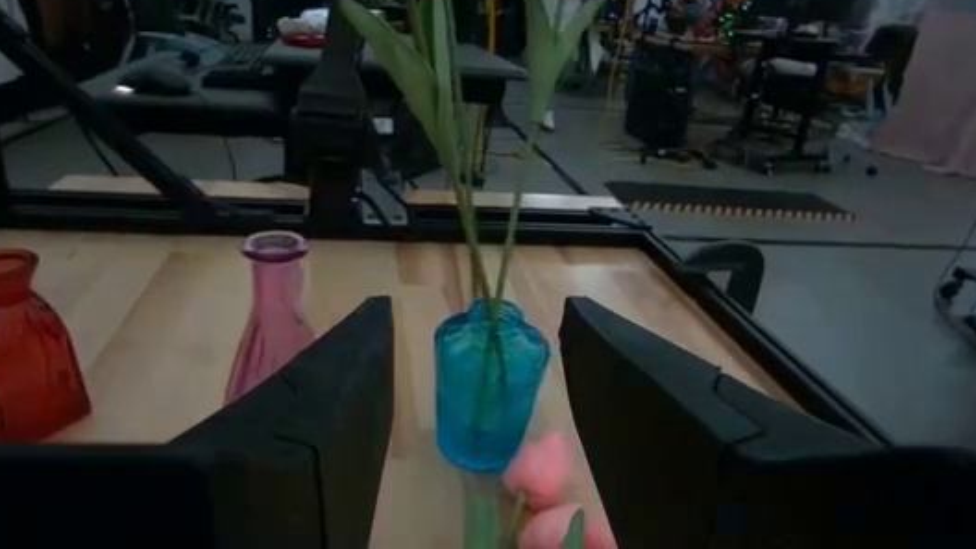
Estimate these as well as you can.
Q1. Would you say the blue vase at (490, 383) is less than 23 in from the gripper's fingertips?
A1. Yes.

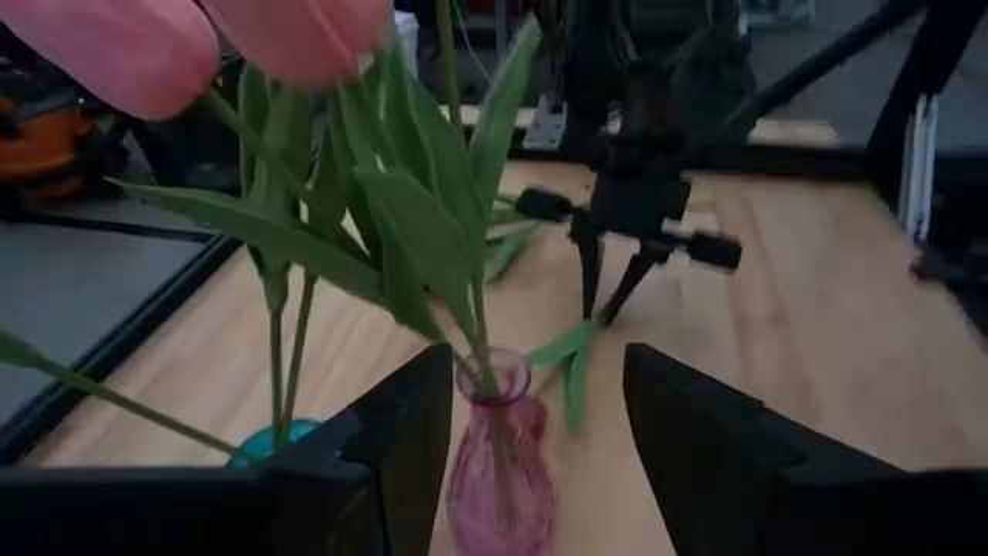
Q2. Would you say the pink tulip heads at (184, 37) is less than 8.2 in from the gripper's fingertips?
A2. Yes.

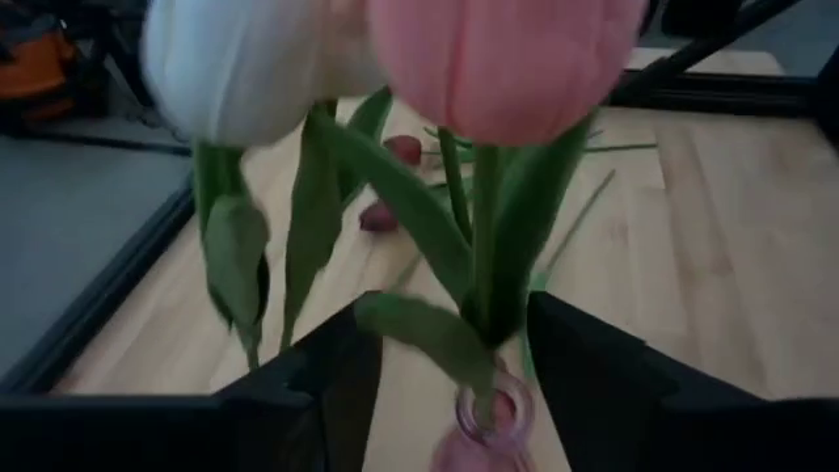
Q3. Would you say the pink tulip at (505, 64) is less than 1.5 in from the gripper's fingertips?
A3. No.

